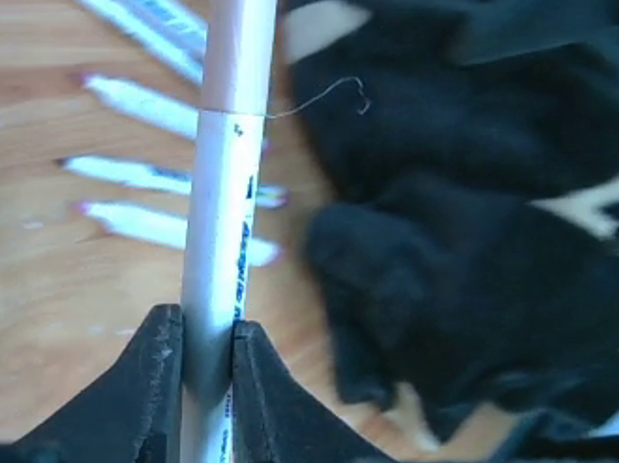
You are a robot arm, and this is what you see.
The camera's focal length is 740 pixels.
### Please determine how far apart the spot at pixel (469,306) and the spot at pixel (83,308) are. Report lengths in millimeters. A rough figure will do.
162 mm

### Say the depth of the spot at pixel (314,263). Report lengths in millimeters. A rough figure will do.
356 mm

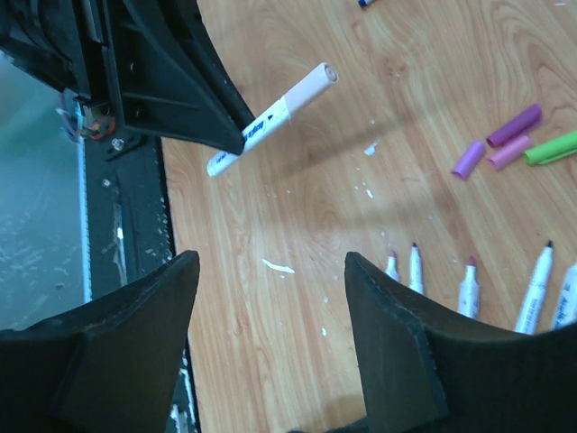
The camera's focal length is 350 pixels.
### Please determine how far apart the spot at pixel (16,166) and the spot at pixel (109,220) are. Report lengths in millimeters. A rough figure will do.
248 mm

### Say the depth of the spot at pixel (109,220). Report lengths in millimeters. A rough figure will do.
425 mm

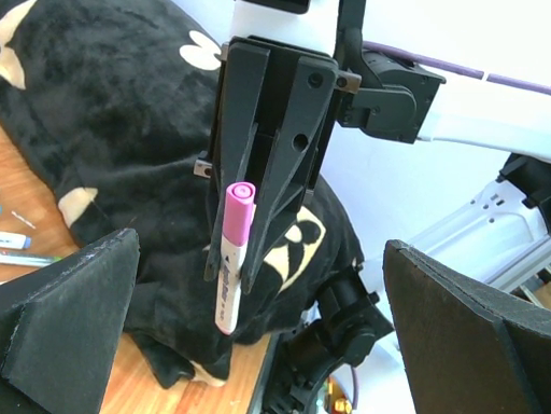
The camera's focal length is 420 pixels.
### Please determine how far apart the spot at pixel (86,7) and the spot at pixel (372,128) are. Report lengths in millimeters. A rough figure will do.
359 mm

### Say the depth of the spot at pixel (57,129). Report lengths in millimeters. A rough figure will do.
446 mm

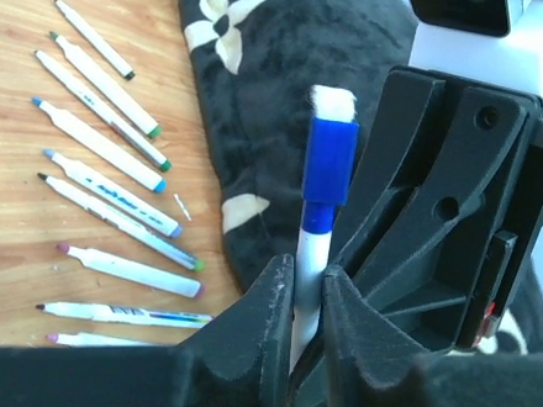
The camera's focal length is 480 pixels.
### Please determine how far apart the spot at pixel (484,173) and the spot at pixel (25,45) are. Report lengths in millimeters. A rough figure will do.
356 mm

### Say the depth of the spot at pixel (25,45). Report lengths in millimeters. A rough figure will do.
377 mm

